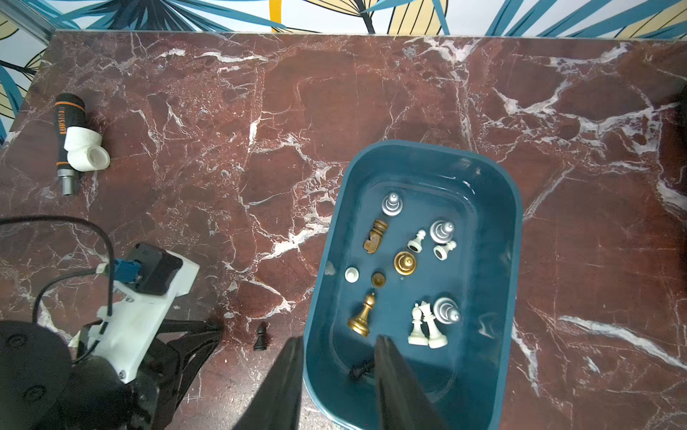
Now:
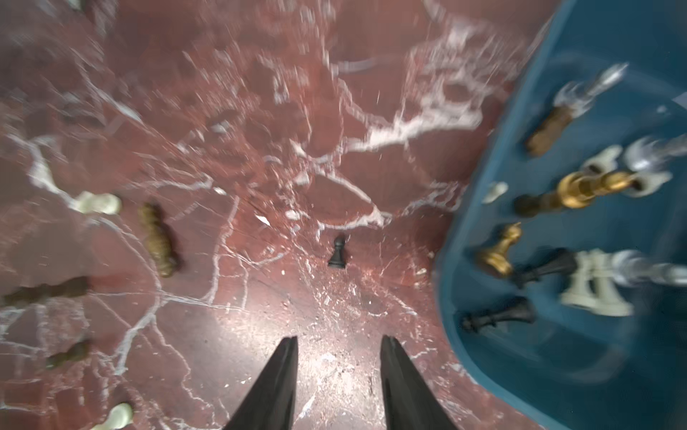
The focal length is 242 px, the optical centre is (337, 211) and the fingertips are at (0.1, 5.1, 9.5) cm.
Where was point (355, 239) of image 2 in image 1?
[273, 325]
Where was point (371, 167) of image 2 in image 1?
[277, 269]
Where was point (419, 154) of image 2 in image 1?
[307, 254]
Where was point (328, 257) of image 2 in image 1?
[254, 343]
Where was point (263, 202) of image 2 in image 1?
[208, 309]
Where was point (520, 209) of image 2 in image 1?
[373, 282]
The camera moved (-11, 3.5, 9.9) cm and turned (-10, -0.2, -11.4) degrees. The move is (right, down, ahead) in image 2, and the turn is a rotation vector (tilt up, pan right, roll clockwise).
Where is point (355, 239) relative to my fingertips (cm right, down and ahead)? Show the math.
Match in image 1: (273, 325)
Lens distortion: small
Corrected for the turn = (273, 325) rotated by (10, 0.2, 11.4) degrees = (262, 263)
Parallax in x = 262 - 355 = -93 px
Pixels from centre = 262 - 337 = -75 px
Depth = (focal length × move right - pixels from centre × move ahead) / parallax = (242 × (-11) - (-75) × 9.9) / (-93) = (-2662 - (-742.5)) / (-93) = -1919.5 / (-93) = 20.6 cm
Right of the camera ≈ 1.6 cm
Down from the camera ≈ 2.2 cm
Offset = (right, down, depth) - fingertips = (1.6, 2.2, 20.6) - (0.1, 5.1, 9.5) = (1.5, -2.9, 11.1) cm
Between the fingers? no
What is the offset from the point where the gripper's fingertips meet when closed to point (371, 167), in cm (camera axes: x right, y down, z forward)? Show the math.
Match in image 1: (277, 269)
Lens distortion: small
Corrected for the turn = (277, 269) rotated by (10, 0.2, 11.4) degrees = (273, 213)
Parallax in x = 273 - 371 = -98 px
Pixels from centre = 273 - 337 = -64 px
Depth = (focal length × move right - pixels from centre × move ahead) / parallax = (242 × (-11) - (-64) × 9.9) / (-98) = (-2662 - (-633.6)) / (-98) = -2028.4 / (-98) = 20.7 cm
Right of the camera ≈ 3.0 cm
Down from the camera ≈ -3.5 cm
Offset = (right, down, depth) - fingertips = (3.0, -3.5, 20.7) - (0.1, 5.1, 9.5) = (2.9, -8.6, 11.2) cm
Between the fingers? no
